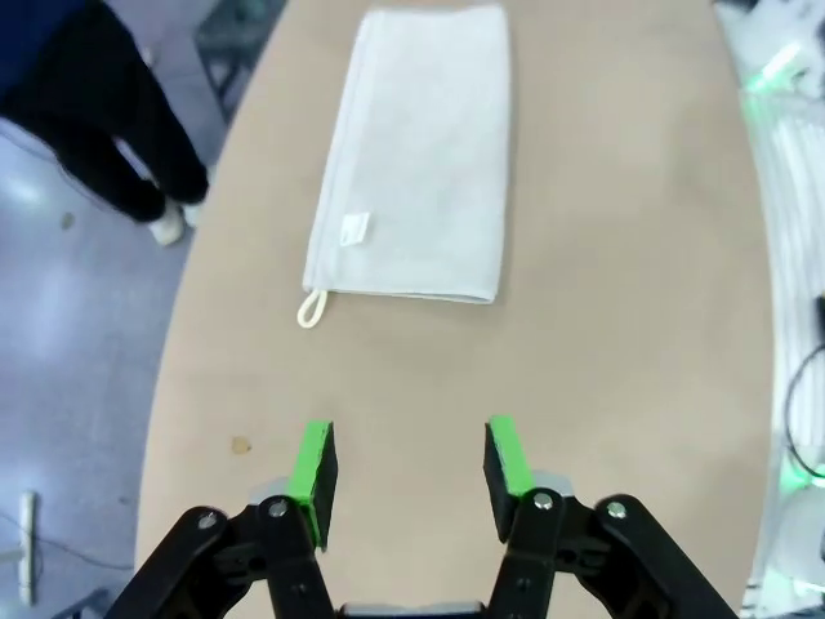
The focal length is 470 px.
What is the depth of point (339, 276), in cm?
41.5
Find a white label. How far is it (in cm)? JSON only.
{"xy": [353, 228], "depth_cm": 42.4}
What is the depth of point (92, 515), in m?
1.243
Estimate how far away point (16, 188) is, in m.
1.601
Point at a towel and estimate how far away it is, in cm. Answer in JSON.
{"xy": [407, 225], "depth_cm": 42.2}
